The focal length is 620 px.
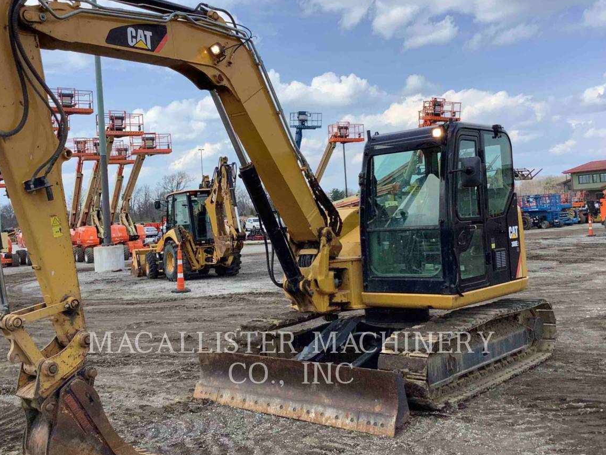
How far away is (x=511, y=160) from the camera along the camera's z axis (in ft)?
23.1

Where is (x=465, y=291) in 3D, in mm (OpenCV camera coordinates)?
(1545, 609, 6021)

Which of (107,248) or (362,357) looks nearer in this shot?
(362,357)

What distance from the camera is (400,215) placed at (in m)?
6.19

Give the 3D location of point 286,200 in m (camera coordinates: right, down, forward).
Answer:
(-0.17, -0.27, 6.11)

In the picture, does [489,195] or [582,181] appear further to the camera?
[582,181]

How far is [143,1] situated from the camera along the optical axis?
490cm

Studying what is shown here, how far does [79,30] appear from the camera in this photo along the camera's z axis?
4416 millimetres

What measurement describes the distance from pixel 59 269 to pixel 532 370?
498cm

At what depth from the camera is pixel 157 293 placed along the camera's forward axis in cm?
1479

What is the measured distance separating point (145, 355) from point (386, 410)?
418 cm

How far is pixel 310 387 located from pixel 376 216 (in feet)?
6.12

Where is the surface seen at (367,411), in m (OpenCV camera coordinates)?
(0.51, 1.48, 5.06)

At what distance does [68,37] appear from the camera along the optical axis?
436cm

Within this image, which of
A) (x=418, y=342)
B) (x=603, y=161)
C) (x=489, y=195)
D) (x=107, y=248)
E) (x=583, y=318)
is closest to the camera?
(x=418, y=342)

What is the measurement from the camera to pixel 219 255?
1673 centimetres

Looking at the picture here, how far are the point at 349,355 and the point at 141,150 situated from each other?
28.3 metres

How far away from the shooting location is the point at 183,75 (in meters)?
5.46

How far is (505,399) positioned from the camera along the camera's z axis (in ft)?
18.9

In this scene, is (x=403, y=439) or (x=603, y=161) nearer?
(x=403, y=439)

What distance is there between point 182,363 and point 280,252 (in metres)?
2.33

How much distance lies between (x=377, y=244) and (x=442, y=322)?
98 centimetres

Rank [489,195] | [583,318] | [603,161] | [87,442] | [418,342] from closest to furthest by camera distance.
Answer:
[87,442], [418,342], [489,195], [583,318], [603,161]
